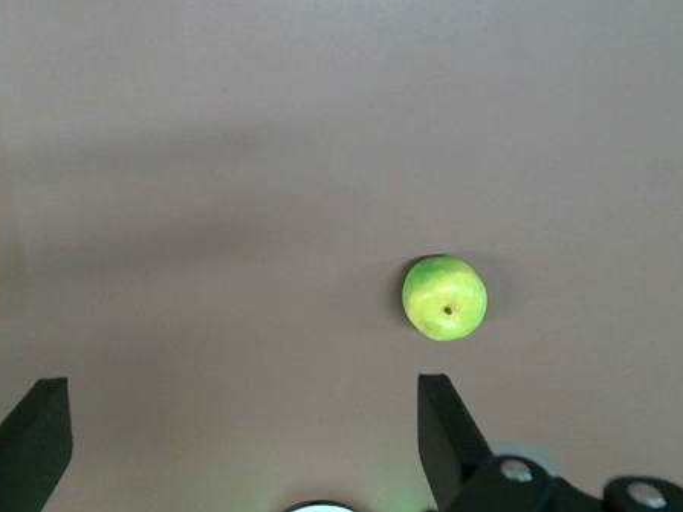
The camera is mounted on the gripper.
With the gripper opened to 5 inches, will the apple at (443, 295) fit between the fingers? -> Yes
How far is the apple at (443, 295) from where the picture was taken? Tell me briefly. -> The apple at (443, 295) appears at a camera distance of 22.4 inches.
